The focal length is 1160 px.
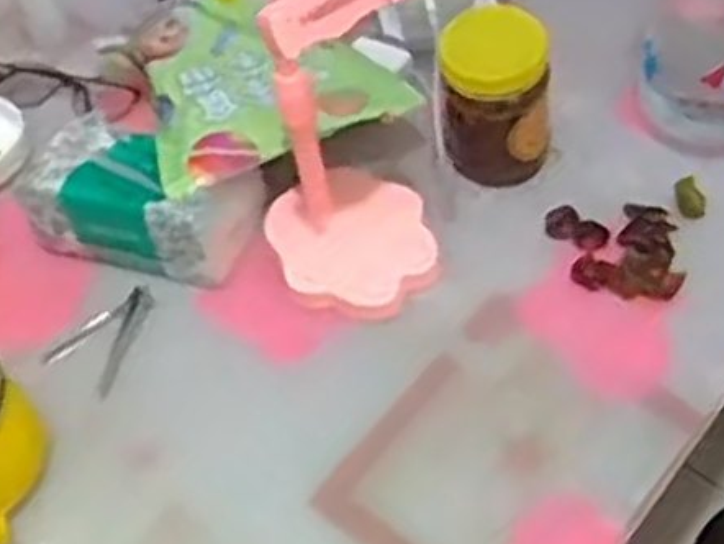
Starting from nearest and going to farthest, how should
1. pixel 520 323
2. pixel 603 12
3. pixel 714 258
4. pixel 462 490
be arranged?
pixel 462 490 < pixel 520 323 < pixel 714 258 < pixel 603 12

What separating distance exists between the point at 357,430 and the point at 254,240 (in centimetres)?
16.1

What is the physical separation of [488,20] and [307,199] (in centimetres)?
17.8

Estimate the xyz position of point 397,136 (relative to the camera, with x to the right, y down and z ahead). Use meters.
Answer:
(0.026, -0.101, 0.860)

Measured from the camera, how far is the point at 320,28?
1.964 ft

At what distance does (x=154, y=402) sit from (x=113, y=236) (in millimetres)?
117

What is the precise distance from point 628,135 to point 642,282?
0.489ft

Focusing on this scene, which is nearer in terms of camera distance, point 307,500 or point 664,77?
point 307,500

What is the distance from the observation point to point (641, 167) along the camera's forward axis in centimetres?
85.2

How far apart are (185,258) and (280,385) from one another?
0.342ft

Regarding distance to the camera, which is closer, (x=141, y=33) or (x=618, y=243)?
(x=618, y=243)

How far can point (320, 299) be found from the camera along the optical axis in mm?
790

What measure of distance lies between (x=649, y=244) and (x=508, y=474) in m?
0.195

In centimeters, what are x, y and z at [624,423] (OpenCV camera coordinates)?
(16.5, 9.5, 72.8)

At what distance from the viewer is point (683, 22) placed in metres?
0.790

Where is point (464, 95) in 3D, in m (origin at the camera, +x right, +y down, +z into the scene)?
(0.069, -0.118, 0.771)

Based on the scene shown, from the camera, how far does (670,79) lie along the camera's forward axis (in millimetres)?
824

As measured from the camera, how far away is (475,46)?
0.755 metres

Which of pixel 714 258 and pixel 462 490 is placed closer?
pixel 462 490

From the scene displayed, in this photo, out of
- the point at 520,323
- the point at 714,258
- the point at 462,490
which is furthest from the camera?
the point at 714,258

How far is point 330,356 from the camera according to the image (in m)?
0.764

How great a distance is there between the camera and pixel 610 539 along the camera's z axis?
26.39 inches

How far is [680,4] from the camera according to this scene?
2.568 ft
